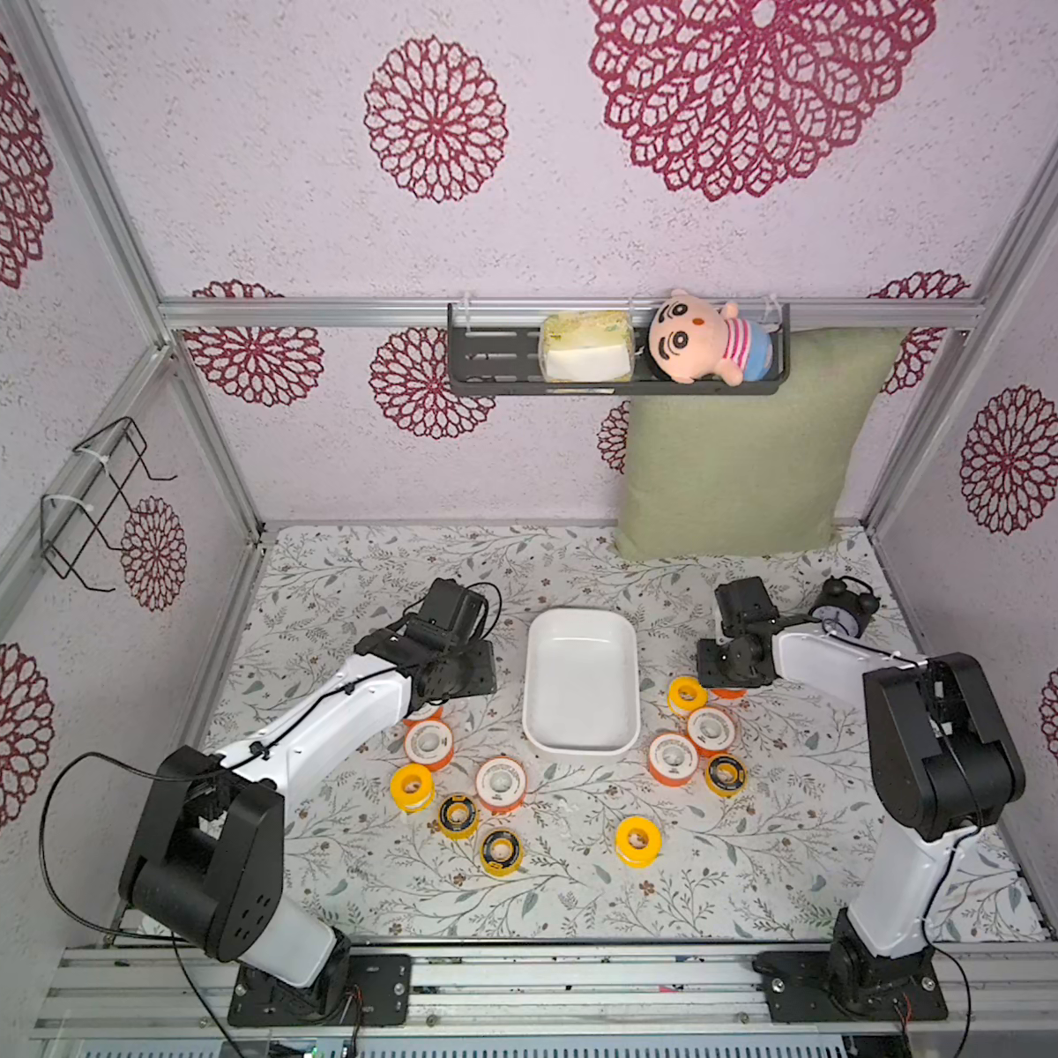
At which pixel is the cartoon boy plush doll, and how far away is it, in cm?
(692, 340), 85.8 cm
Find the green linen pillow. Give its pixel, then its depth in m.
(704, 473), 1.032 m
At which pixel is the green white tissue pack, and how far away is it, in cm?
(577, 348), 92.2 cm
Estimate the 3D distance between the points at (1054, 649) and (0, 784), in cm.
126.4
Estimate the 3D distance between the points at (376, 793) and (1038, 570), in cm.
95.4
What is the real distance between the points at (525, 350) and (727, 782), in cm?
67.1
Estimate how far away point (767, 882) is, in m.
0.83
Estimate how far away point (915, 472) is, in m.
1.16
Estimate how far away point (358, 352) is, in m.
1.01
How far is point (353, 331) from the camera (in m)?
1.00
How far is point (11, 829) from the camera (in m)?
0.71
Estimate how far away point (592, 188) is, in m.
0.85
